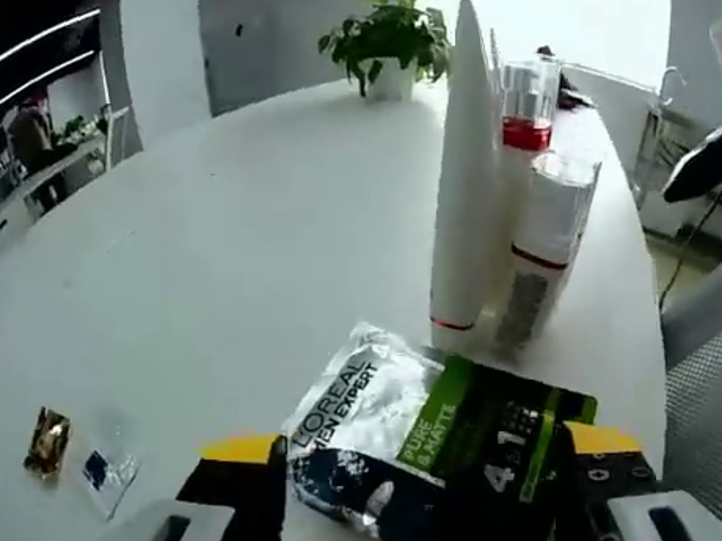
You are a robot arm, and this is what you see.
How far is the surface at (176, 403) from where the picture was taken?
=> 0.182 meters from the camera.
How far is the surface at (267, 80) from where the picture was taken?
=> 2.613 meters from the camera.
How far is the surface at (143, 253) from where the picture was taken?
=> 0.333 meters from the camera.
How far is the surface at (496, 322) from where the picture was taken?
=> 0.175 meters from the camera.
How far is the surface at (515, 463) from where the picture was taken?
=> 0.132 meters from the camera.
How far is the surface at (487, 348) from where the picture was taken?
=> 0.192 meters from the camera.
